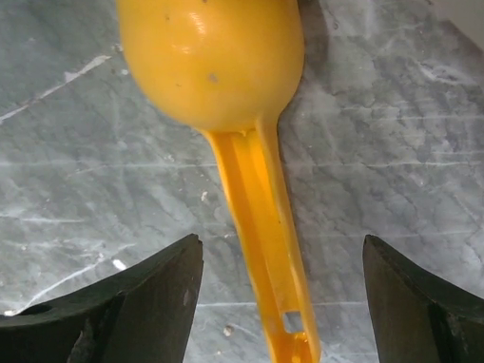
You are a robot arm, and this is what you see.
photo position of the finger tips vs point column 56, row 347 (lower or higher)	higher
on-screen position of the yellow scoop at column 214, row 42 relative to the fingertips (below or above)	above
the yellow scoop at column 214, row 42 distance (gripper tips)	8 centimeters
